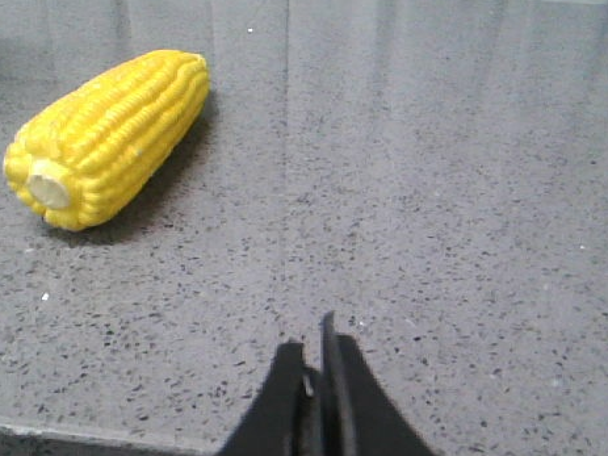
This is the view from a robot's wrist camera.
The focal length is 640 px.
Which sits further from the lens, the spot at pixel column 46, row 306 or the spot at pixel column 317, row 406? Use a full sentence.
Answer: Out of the spot at pixel column 317, row 406 and the spot at pixel column 46, row 306, the one further from the camera is the spot at pixel column 46, row 306.
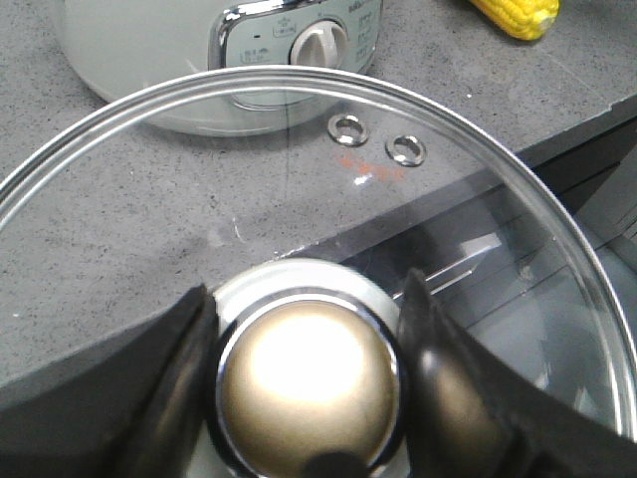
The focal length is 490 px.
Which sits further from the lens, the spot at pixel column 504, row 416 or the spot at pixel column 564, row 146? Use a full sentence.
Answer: Out of the spot at pixel column 564, row 146 and the spot at pixel column 504, row 416, the one further from the camera is the spot at pixel column 564, row 146.
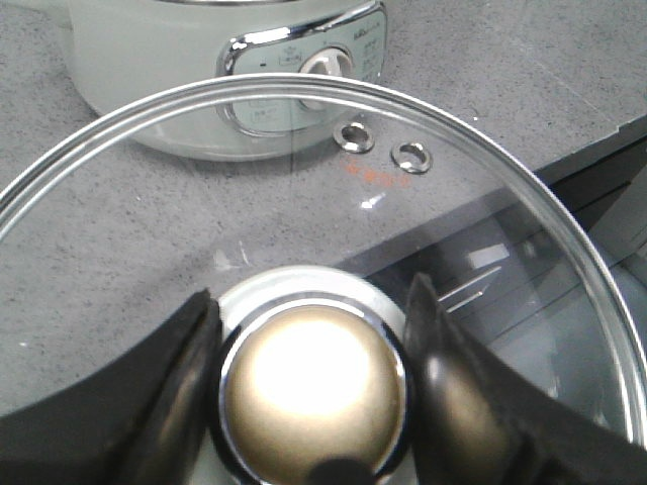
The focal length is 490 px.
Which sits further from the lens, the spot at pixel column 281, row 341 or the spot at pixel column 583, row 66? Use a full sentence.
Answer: Out of the spot at pixel column 583, row 66 and the spot at pixel column 281, row 341, the one further from the camera is the spot at pixel column 583, row 66.
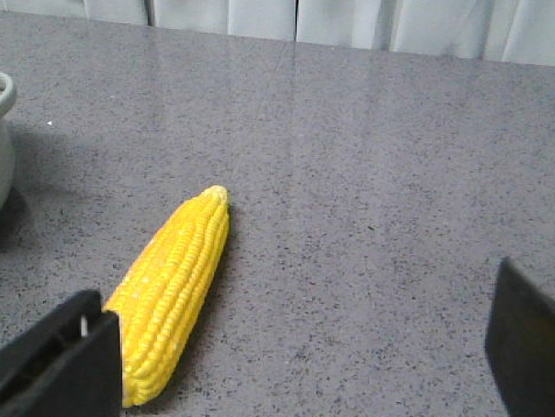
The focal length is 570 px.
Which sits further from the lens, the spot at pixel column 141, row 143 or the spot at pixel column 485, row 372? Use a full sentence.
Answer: Out of the spot at pixel column 485, row 372 and the spot at pixel column 141, row 143, the one further from the camera is the spot at pixel column 141, row 143.
